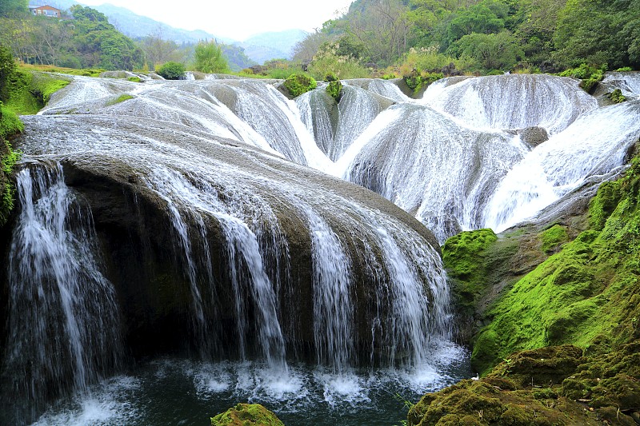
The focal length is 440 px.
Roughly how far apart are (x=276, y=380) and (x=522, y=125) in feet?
42.2

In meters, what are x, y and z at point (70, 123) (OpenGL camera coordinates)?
(-4.73, 1.70, -8.30)

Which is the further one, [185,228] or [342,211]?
[342,211]

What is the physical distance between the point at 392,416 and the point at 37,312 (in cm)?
461

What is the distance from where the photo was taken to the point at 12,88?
14703 mm

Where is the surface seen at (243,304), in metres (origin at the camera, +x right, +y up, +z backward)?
(-1.09, -1.30, -6.23)

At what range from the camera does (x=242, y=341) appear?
21.0ft

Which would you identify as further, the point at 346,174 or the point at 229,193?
the point at 346,174

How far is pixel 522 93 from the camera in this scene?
15.9 meters

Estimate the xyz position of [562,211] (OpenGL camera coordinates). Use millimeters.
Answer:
(4151, 27, -7480)

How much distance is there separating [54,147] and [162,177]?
2151mm

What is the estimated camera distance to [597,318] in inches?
187

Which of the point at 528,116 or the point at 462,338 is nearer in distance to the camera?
the point at 462,338

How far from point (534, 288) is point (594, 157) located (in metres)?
4.95

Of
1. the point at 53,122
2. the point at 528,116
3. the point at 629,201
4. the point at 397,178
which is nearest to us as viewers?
the point at 629,201

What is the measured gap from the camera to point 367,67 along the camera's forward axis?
3291cm

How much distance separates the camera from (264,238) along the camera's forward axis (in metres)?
6.21

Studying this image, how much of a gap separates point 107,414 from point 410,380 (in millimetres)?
3867

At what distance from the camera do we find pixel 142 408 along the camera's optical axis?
17.8 ft

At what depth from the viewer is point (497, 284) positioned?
699cm

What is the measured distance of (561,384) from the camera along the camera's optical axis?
3.41 m

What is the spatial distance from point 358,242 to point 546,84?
42.3 feet

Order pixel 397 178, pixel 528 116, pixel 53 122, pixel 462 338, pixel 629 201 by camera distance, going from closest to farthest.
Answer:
pixel 629 201 → pixel 462 338 → pixel 53 122 → pixel 397 178 → pixel 528 116
